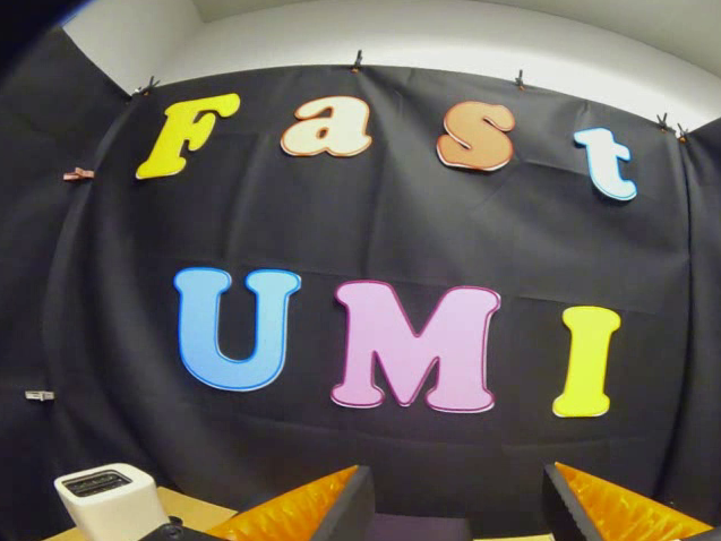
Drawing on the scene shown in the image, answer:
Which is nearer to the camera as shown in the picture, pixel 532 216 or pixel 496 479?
pixel 496 479

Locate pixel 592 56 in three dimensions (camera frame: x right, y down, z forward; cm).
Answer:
(80.9, -104.7, 102.8)

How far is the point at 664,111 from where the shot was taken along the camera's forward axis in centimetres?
92.9

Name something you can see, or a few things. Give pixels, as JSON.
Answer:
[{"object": "white box", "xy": [109, 505]}, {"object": "plain white wall", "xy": [425, 33]}]

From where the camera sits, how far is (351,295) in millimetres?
799

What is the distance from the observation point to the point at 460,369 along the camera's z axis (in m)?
0.735

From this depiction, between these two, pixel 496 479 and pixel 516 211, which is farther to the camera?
pixel 516 211

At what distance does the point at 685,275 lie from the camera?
74.4 centimetres

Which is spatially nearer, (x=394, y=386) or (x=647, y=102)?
(x=394, y=386)

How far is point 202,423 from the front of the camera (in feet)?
2.488

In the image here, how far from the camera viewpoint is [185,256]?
34.21 inches

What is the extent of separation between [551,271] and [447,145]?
450mm

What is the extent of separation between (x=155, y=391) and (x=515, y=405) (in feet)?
2.857

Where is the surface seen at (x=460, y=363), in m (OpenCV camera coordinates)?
(0.206, 0.226, 0.739)

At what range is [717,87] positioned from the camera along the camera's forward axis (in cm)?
96.1

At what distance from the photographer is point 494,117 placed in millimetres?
911

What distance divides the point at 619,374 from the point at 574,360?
140mm

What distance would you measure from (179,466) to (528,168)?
49.15 inches
